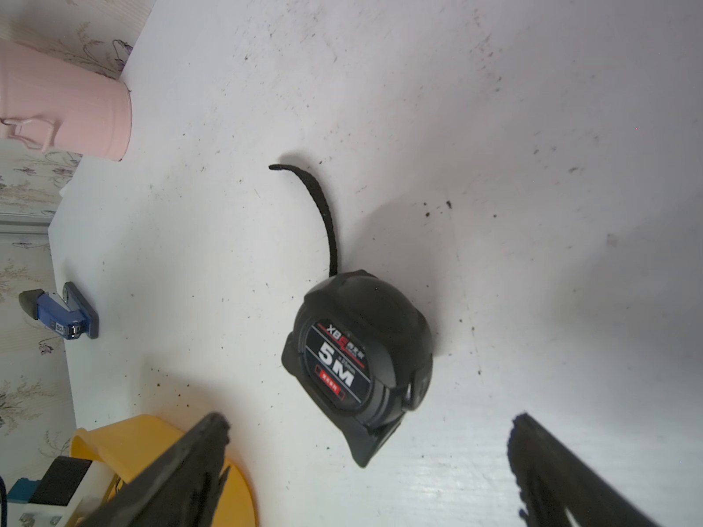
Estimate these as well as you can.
Along the camera's viewing axis, the surface at x=313, y=197 is 18.3 centimetres out.
Measured from the camera, the surface at x=167, y=203 is 31.4 centimetres away.
In this image, the depth of the surface at x=448, y=328 is roughly 14.5 centimetres.
The camera is separated from the surface at x=487, y=247 by 13.3 centimetres.
The direct distance between the surface at x=313, y=197 and the surface at x=448, y=328 works out to 10.5 centimetres.
